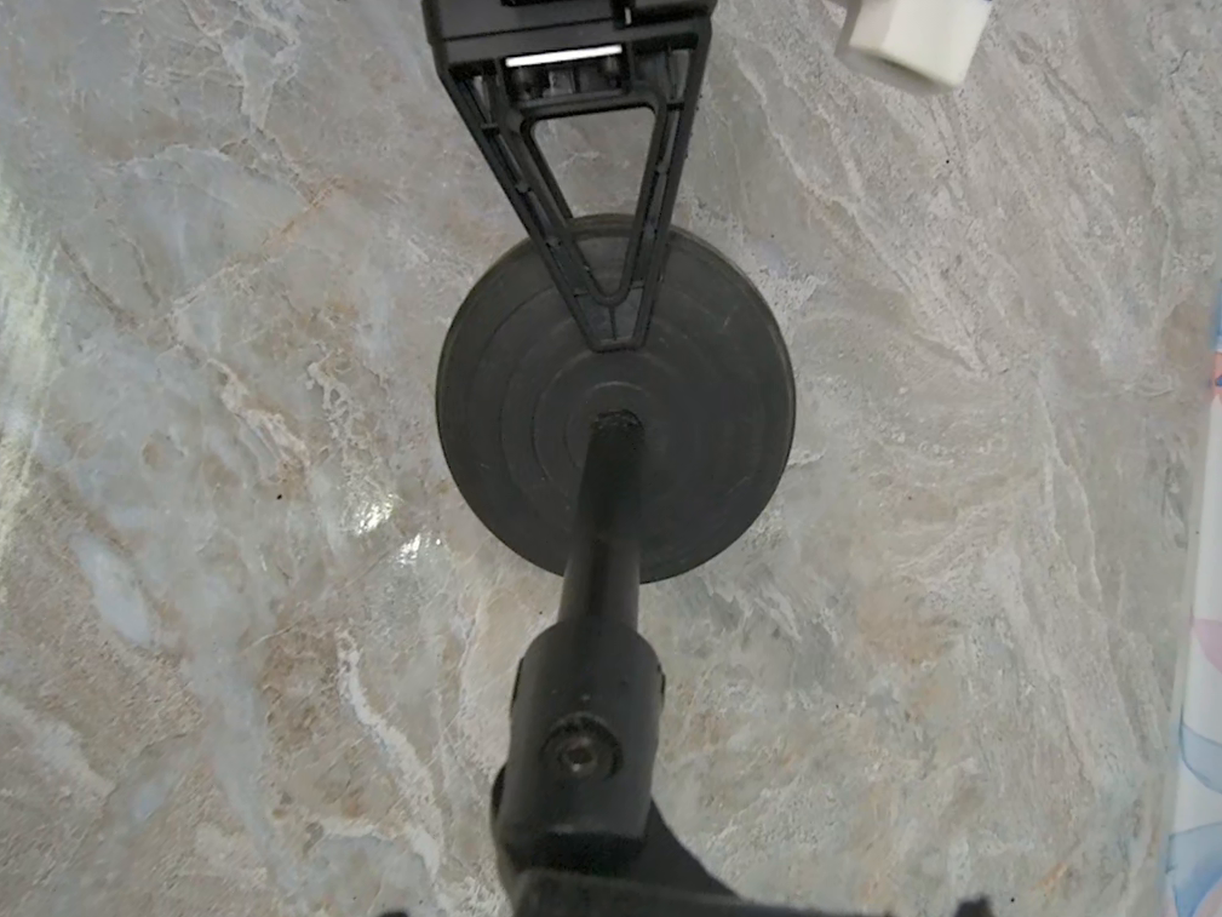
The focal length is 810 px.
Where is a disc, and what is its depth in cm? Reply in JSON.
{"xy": [525, 390], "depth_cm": 24.4}
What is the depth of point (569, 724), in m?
0.128
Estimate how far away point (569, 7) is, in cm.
18.9
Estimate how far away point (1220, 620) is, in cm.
56.3
